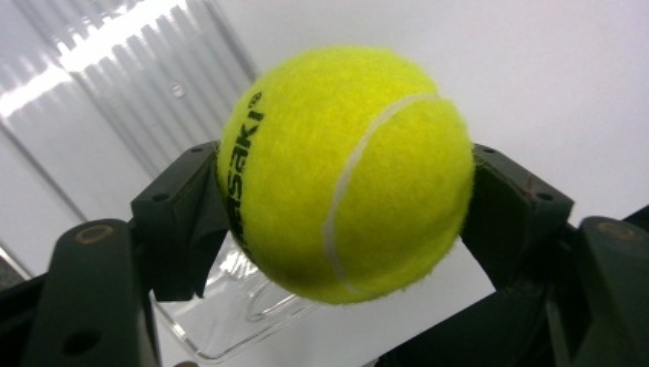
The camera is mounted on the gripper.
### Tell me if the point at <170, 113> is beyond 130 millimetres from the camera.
yes

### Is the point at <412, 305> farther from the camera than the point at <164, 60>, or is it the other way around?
Of the pair the point at <412, 305> and the point at <164, 60>, the one farther out is the point at <412, 305>.

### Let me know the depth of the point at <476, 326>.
Along the camera's viewing axis, the point at <476, 326> is 256 millimetres out.

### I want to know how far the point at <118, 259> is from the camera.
Judging by eye, the point at <118, 259> is 65 millimetres from the camera.

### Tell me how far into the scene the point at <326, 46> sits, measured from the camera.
The point at <326, 46> has a depth from the camera of 200 millimetres.

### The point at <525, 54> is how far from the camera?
The point at <525, 54> appears at a camera distance of 211 millimetres.

